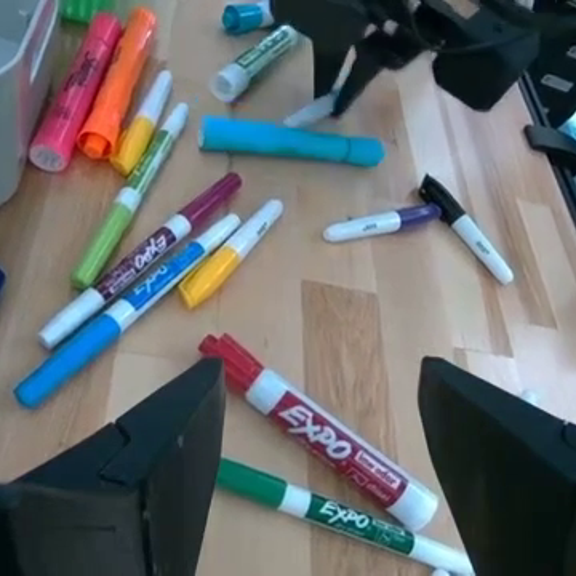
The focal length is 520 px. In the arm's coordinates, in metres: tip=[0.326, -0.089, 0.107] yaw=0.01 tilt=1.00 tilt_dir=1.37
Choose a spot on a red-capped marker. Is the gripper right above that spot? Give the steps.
Red-capped marker: pixel (333, 442)
Going straight down, the gripper lands at: (213, 511)
Gap right in the image ≈ 0.046 m
Gap up in the image ≈ 0.028 m
Image right, in the arm's axes = (cos(yaw), sin(yaw)) = (cos(0.01), sin(0.01)) = (1.000, 0.010)
Image up, in the arm's axes = (-sin(yaw), cos(yaw)) = (-0.010, 1.000)
Move = gap right × image right + gap up × image up = 0.046 × (1.000, 0.010) + 0.028 × (-0.010, 1.000) = (0.046, 0.028) m
Goal = tip + move = (0.326, -0.089) + (0.046, 0.028) = (0.372, -0.061) m
Distance to move = √(0.046² + 0.028²) = 0.054 m
Lined up (within 0.02 m)? 0.054 ≥ 0.02, so no
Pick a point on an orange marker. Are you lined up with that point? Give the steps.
Orange marker: pixel (100, 135)
Going straight down, the gripper lands at: (213, 511)
Gap right in the image ≈ -0.075 m
Gap up in the image ≈ 0.166 m
Image right, in the arm's axes = (cos(yaw), sin(yaw)) = (cos(0.01), sin(0.01)) = (1.000, 0.010)
Image up, in the arm's axes = (-sin(yaw), cos(yaw)) = (-0.010, 1.000)
Move = gap right × image right + gap up × image up = -0.075 × (1.000, 0.010) + 0.166 × (-0.010, 1.000) = (-0.077, 0.165) m
Goal = tip + move = (0.326, -0.089) + (-0.077, 0.165) = (0.249, 0.076) m
Distance to move = √((-0.077)² + 0.165²) = 0.182 m
Lined up (within 0.02 m)? 0.182 ≥ 0.02, so no
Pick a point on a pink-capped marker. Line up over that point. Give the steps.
Pink-capped marker: pixel (191, 216)
Going straight down, the gripper lands at: (213, 511)
Gap right in the image ≈ -0.025 m
Gap up in the image ≈ 0.133 m
Image right, in the arm's axes = (cos(yaw), sin(yaw)) = (cos(0.01), sin(0.01)) = (1.000, 0.010)
Image up, in the arm's axes = (-sin(yaw), cos(yaw)) = (-0.010, 1.000)
Move = gap right × image right + gap up × image up = -0.025 × (1.000, 0.010) + 0.133 × (-0.010, 1.000) = (-0.026, 0.133) m
Goal = tip + move = (0.326, -0.089) + (-0.026, 0.133) = (0.300, 0.044) m
Distance to move = √((-0.026)² + 0.133²) = 0.136 m
Lined up before moving (within 0.02 m)? 0.136 ≥ 0.02, so no
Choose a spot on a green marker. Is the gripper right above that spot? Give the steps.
Green marker: pixel (135, 191)
Going straight down, the gripper lands at: (213, 511)
Gap right in the image ≈ -0.054 m
Gap up in the image ≈ 0.140 m
Image right, in the arm's axes = (cos(yaw), sin(yaw)) = (cos(0.01), sin(0.01)) = (1.000, 0.010)
Image up, in the arm's axes = (-sin(yaw), cos(yaw)) = (-0.010, 1.000)
Move = gap right × image right + gap up × image up = -0.054 × (1.000, 0.010) + 0.140 × (-0.010, 1.000) = (-0.055, 0.139) m
Goal = tip + move = (0.326, -0.089) + (-0.055, 0.139) = (0.271, 0.050) m
Distance to move = √((-0.055)² + 0.139²) = 0.149 m
Lined up (within 0.02 m)? 0.149 ≥ 0.02, so no
